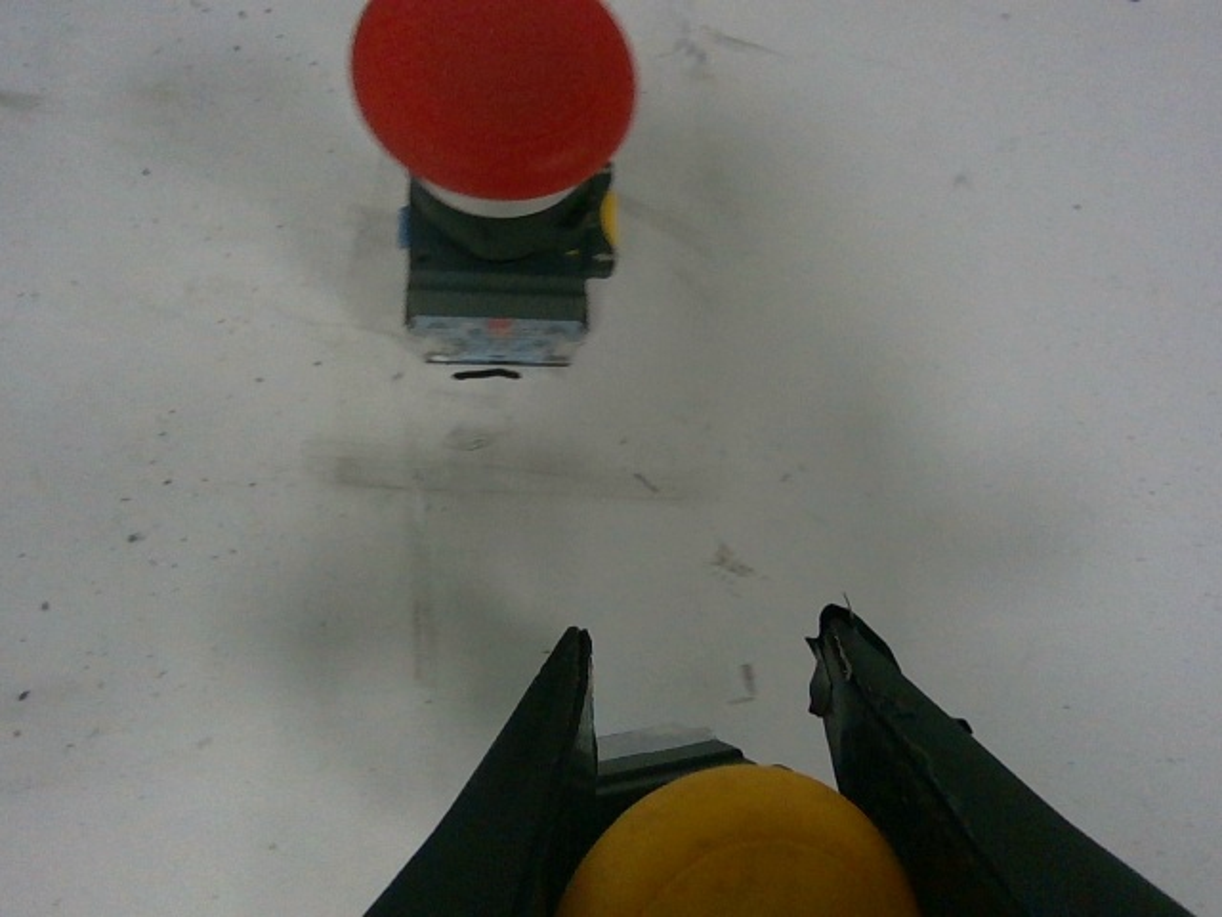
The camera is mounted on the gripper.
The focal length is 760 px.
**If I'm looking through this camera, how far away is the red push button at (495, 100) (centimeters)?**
10.1 centimetres

